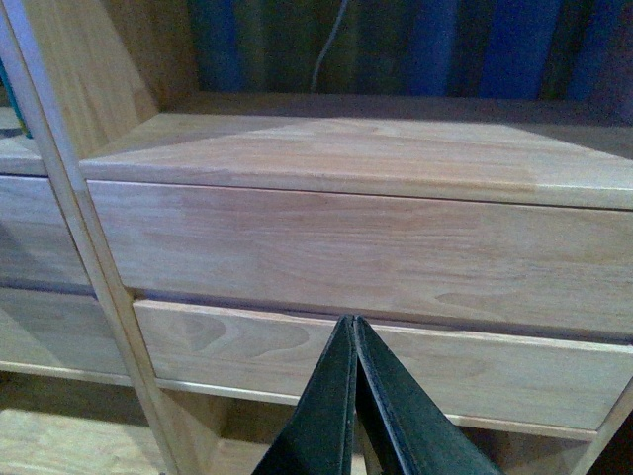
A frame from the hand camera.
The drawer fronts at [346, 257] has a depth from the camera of 37 centimetres.
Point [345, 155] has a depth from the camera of 36 centimetres.
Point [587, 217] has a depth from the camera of 31 centimetres.
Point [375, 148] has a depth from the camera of 37 centimetres.
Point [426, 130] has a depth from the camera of 43 centimetres.
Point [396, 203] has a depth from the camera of 33 centimetres.
